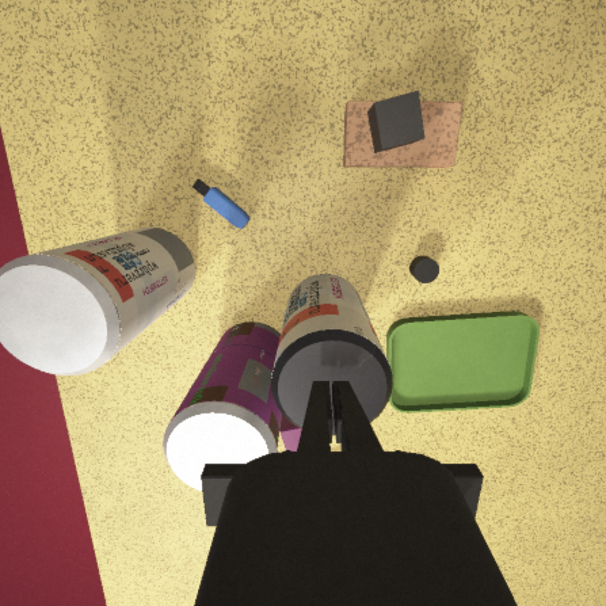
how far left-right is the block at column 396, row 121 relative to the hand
That's 4.3 centimeters to the right.

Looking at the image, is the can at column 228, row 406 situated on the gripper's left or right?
left

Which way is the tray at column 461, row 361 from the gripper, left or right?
Right!

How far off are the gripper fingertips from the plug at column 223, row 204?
My estimate: 16.5 centimeters.

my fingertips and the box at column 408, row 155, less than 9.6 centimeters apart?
no

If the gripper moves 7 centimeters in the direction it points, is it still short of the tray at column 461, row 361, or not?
yes

